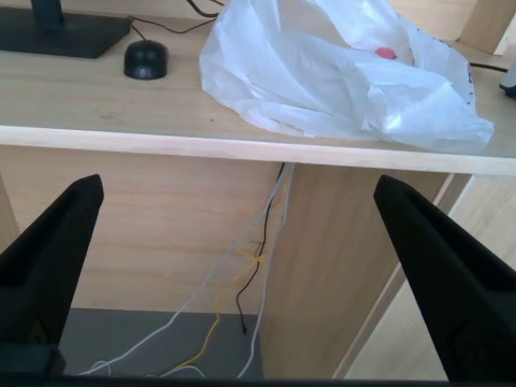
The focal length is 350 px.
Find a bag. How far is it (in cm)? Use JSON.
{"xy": [344, 70], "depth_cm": 24.3}
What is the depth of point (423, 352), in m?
0.502
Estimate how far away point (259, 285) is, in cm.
106.4
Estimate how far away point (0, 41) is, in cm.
44.7
